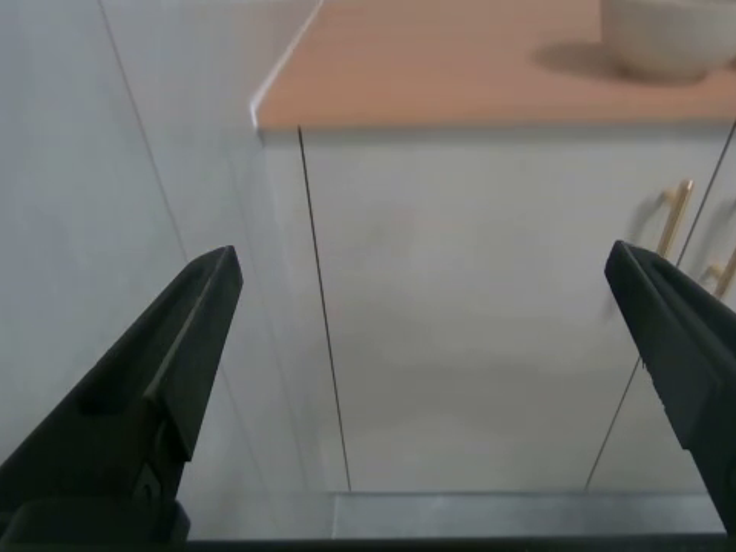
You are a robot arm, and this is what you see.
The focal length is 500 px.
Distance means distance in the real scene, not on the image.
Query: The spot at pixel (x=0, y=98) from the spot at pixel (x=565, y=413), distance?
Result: Best guess: 0.694 m.
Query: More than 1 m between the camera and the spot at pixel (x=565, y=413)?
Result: No.
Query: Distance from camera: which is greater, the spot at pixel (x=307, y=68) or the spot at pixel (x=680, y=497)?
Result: The spot at pixel (x=680, y=497) is further away.
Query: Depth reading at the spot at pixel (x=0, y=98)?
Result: Estimated at 0.161 m.
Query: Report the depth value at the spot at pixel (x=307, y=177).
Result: The depth is 0.448 m.
